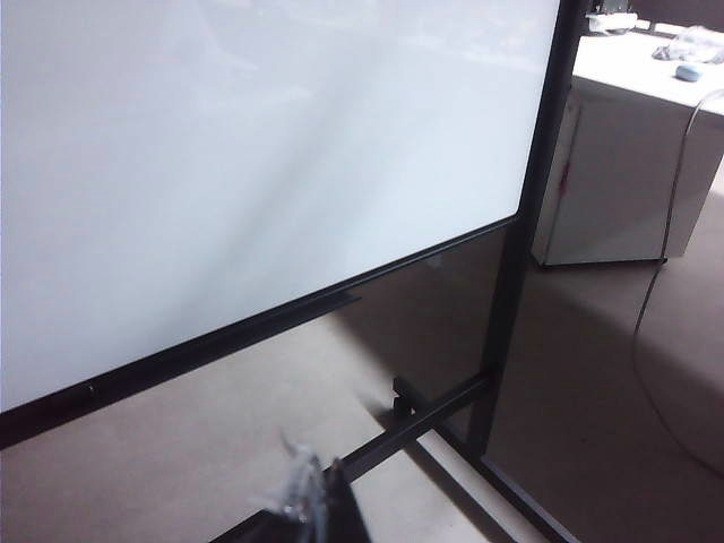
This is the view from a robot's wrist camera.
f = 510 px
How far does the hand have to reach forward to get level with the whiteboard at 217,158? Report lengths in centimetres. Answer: 35.8 centimetres
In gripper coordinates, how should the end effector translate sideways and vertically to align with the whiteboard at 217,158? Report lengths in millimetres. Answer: Left 123 millimetres; down 46 millimetres
